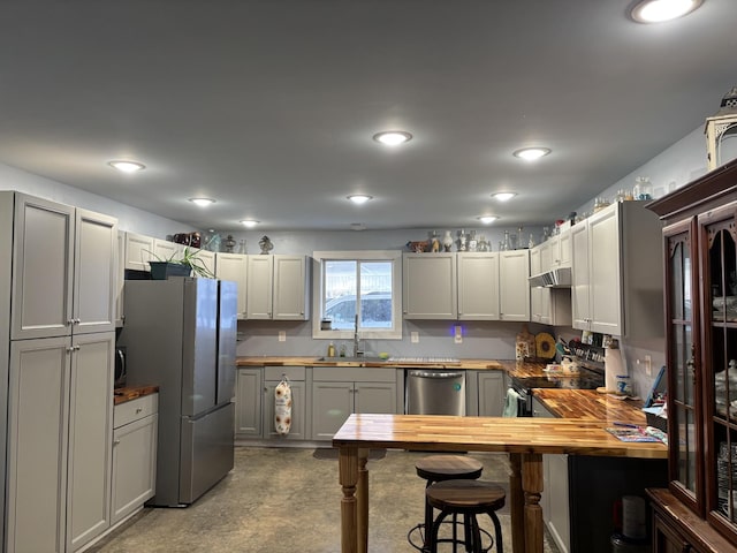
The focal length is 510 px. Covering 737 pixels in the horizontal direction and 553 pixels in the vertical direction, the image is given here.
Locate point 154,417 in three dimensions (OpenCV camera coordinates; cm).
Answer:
(-157, 104, 376)

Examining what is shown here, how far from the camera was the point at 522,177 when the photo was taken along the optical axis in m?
3.62

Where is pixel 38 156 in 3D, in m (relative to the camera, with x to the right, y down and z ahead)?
(-2.00, -0.73, 3.09)

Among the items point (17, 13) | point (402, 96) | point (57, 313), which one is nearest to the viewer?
point (17, 13)

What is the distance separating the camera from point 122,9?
155 cm

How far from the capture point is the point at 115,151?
299 centimetres

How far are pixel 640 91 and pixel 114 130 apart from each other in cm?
250

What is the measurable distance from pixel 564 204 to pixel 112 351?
3.82 meters

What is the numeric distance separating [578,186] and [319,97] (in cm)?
245

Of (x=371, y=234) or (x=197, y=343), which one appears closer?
(x=197, y=343)

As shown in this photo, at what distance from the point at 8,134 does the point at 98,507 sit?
2221mm

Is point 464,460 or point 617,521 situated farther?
point 464,460

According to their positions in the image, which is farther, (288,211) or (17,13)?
(288,211)

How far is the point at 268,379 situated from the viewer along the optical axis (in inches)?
213

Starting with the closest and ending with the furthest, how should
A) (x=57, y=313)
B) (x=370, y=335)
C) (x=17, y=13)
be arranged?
(x=17, y=13) < (x=57, y=313) < (x=370, y=335)

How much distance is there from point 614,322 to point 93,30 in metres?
2.80

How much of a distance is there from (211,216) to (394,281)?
86.1 inches

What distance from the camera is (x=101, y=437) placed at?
3146mm

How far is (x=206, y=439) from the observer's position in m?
3.98

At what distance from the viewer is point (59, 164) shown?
10.7 feet

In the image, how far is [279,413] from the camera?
5.23 metres

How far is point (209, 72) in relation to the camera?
197 centimetres

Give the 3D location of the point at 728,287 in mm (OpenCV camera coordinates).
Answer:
(1150, 35, 1632)
